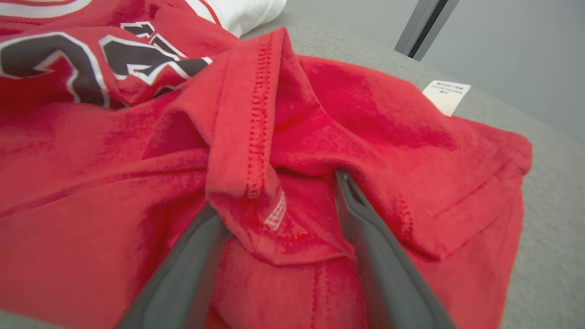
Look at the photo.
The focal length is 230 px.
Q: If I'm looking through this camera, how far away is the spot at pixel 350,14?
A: The depth is 0.488 metres.
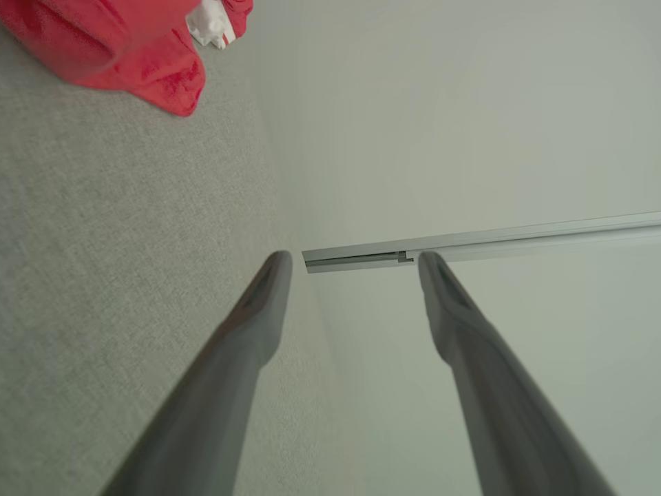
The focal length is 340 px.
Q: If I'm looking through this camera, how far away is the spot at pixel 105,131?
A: The depth is 0.174 metres.
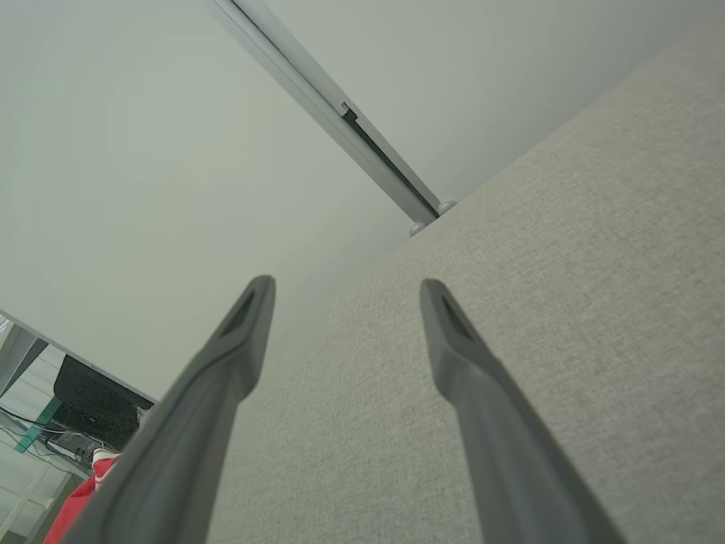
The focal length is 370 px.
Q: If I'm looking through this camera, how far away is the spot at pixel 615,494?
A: The depth is 0.147 metres.
